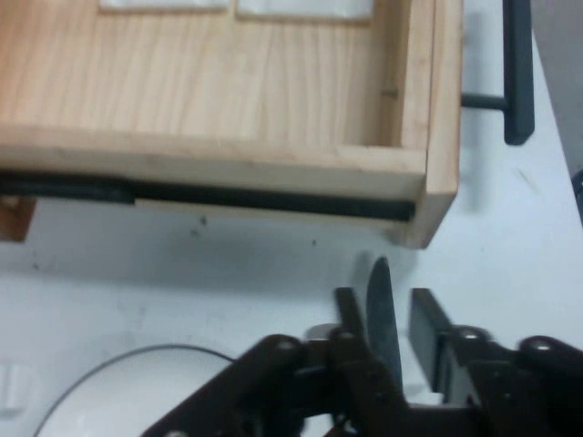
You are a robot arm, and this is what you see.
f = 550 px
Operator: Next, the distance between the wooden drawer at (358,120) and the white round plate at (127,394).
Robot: roughly 25.4 cm
